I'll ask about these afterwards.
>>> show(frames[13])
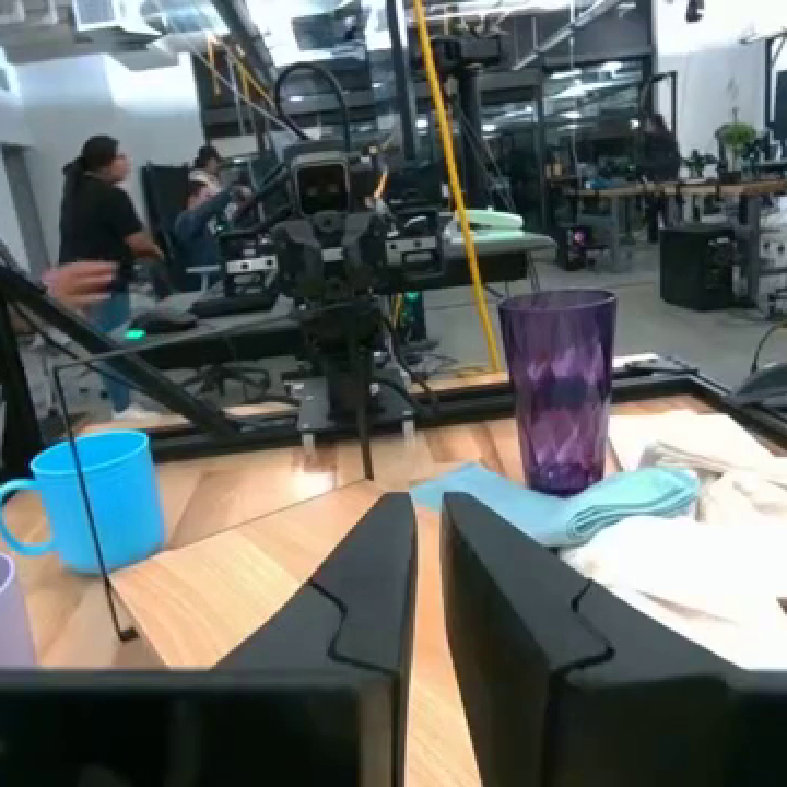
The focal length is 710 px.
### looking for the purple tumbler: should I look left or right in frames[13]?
right

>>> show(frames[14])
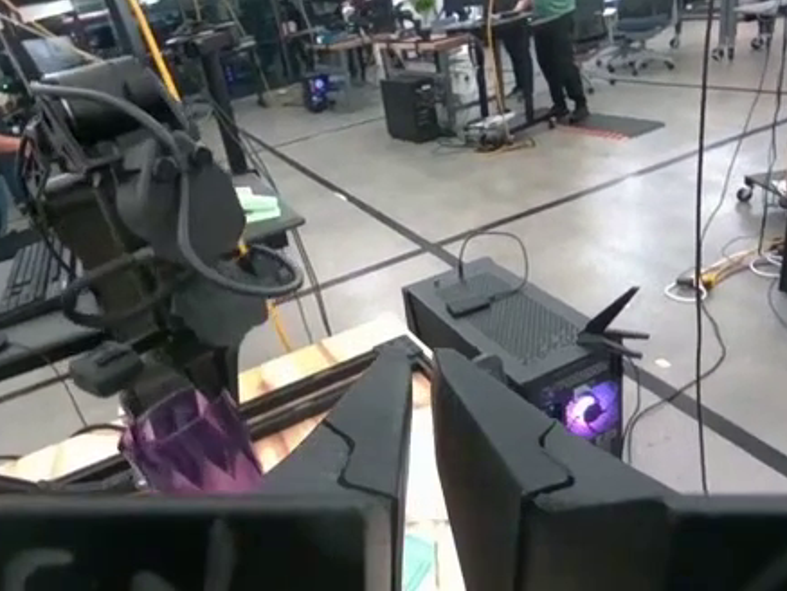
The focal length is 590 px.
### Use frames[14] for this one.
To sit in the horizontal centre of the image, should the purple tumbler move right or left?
right

